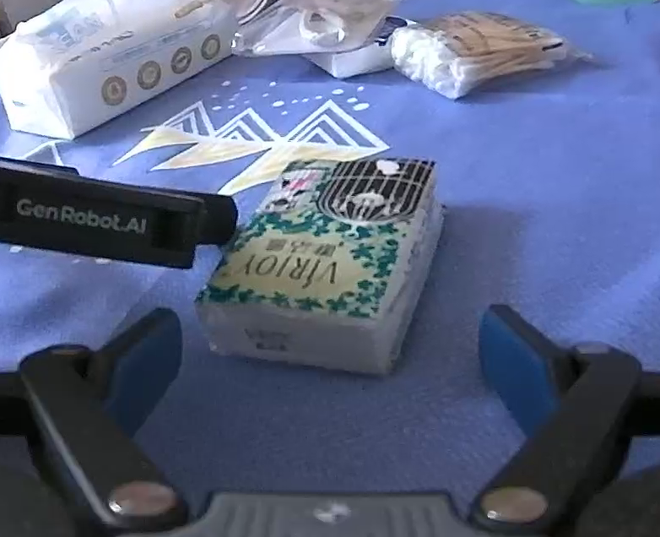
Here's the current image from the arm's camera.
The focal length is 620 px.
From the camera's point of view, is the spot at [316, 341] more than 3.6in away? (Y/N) Y
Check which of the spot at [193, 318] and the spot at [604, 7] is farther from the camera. the spot at [604, 7]
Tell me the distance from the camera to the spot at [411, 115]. It's roughly 11.3in from the lens.
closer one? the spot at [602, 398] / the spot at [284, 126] Closer: the spot at [602, 398]
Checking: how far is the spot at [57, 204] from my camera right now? About 6.0in.
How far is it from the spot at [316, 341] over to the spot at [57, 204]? It comes to 3.0in.
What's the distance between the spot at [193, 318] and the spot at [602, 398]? Roughly 5.6in.
